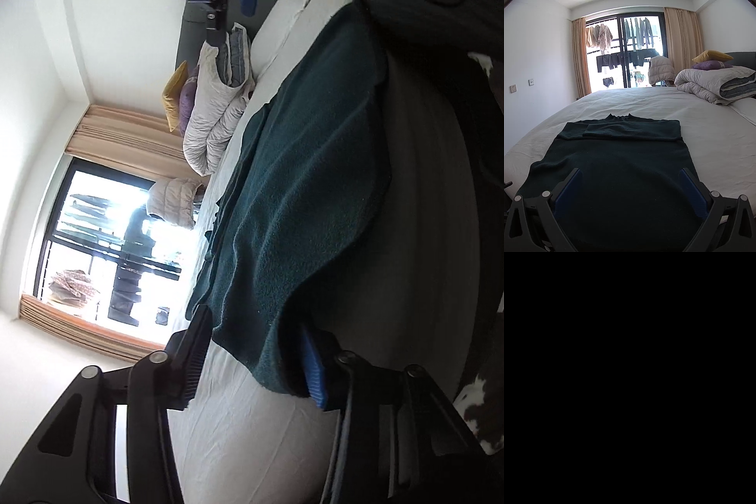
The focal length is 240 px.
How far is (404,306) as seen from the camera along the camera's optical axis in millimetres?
85

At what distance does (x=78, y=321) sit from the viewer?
1.837 m

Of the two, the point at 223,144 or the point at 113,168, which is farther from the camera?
the point at 113,168

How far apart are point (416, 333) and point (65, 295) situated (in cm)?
320.9

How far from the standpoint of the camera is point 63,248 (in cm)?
233.4

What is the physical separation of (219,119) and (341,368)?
1253 mm

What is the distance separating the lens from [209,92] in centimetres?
88.1

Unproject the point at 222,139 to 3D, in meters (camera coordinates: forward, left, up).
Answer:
(1.232, 0.167, 0.617)

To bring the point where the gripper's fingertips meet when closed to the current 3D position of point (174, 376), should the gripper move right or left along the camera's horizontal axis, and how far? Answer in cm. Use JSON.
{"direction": "left", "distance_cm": 2.7}

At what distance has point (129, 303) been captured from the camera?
3.074 meters

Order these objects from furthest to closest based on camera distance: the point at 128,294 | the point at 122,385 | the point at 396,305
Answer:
the point at 128,294, the point at 396,305, the point at 122,385

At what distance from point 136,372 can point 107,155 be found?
9.059ft

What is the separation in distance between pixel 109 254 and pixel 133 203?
0.760 meters

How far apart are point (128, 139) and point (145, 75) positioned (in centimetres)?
75.3

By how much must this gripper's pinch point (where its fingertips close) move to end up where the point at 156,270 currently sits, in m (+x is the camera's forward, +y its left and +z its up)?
(2.255, 1.001, -0.154)

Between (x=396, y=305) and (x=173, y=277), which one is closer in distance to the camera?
(x=396, y=305)

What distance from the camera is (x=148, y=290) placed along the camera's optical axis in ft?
10.500

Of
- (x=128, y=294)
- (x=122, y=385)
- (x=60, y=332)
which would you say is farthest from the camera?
(x=128, y=294)

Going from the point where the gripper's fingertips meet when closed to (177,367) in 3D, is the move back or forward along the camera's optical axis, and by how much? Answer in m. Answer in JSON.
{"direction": "back", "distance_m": 0.057}

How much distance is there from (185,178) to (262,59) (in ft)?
5.174

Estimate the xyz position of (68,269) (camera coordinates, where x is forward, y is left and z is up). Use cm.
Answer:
(242.7, 233.4, -22.1)

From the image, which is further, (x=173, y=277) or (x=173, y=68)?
(x=173, y=277)

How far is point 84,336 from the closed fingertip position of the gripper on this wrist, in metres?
2.426

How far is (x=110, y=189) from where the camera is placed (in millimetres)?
2545

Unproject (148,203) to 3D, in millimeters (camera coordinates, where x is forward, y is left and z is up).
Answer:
(2120, 987, 462)

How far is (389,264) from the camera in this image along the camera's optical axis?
0.318 feet

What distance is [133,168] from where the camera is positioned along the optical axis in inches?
86.83
